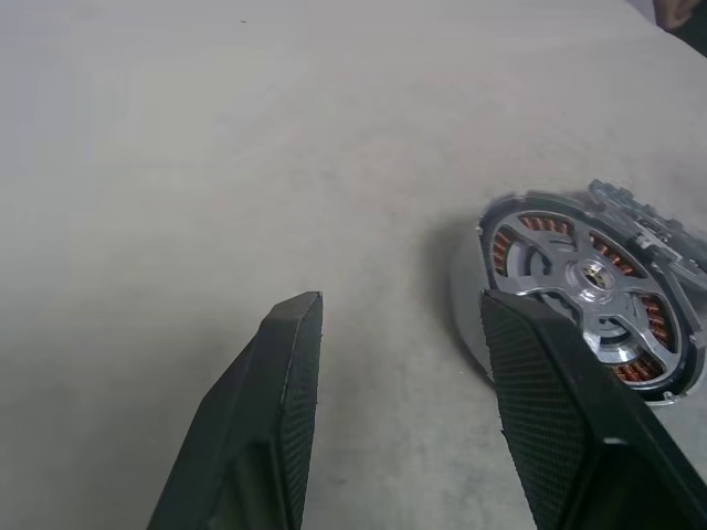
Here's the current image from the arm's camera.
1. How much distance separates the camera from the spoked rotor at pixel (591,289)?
About 15.8 centimetres.
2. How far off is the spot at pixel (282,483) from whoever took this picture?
6.3 centimetres from the camera.
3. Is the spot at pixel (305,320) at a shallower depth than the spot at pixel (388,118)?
yes
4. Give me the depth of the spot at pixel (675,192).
The depth is 26.9 centimetres.
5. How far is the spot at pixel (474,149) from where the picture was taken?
About 24.5 centimetres.
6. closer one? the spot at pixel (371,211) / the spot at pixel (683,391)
The spot at pixel (683,391), it seems.
